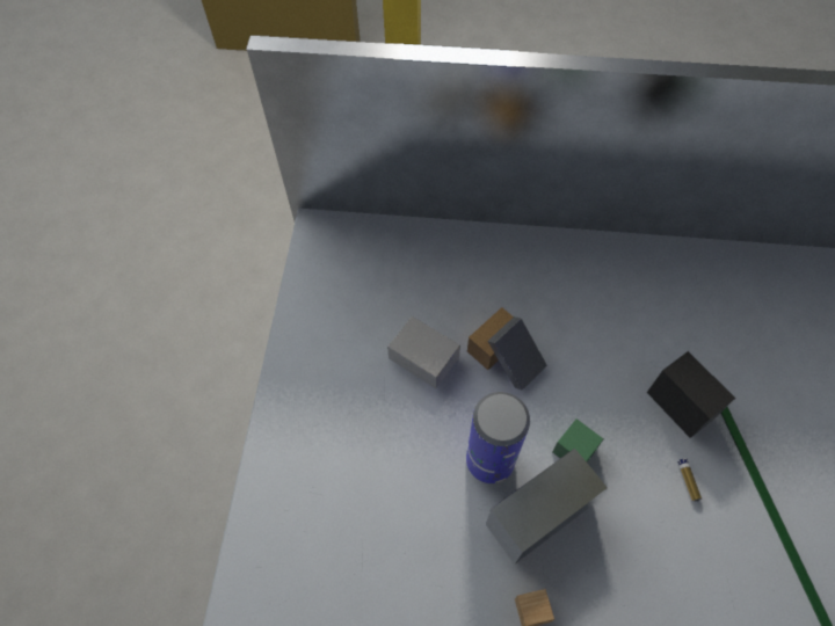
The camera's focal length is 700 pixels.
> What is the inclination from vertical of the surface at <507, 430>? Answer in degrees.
90 deg
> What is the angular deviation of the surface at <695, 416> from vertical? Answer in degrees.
0 deg
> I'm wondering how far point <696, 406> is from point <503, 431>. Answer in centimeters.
23 centimetres
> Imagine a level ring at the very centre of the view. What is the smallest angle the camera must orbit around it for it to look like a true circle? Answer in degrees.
29 deg
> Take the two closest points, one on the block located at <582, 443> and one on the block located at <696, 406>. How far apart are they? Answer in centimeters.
9 centimetres
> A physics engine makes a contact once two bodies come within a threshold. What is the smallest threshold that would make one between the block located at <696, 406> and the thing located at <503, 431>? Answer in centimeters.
17 centimetres
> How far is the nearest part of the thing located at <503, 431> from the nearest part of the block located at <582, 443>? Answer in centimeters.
4 centimetres
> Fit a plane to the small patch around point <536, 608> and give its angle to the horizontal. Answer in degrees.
0 deg
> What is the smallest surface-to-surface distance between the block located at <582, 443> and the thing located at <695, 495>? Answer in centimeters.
8 centimetres
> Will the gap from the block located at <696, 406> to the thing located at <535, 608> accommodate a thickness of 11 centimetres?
yes
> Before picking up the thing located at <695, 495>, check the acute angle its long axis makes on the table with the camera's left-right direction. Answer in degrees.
80 deg
